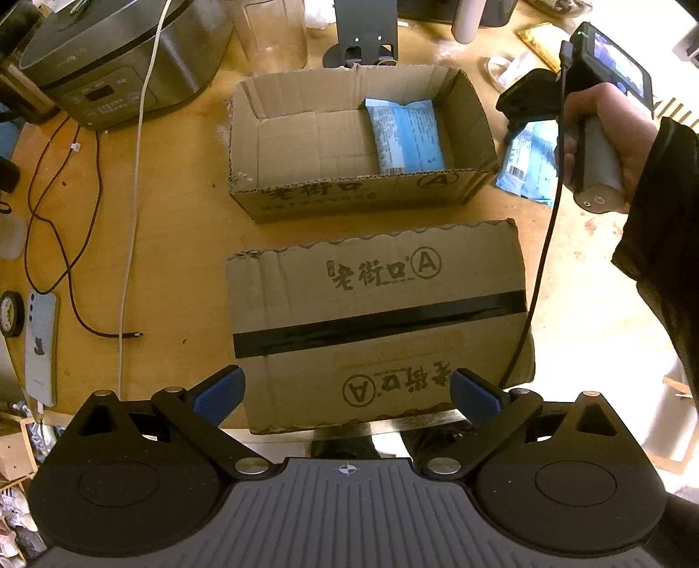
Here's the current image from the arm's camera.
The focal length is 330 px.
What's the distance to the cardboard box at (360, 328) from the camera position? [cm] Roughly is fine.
22 cm
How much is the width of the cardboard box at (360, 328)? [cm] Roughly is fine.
13 cm
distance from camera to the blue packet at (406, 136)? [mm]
295 mm
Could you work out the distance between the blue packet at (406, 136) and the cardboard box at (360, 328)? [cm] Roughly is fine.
20 cm
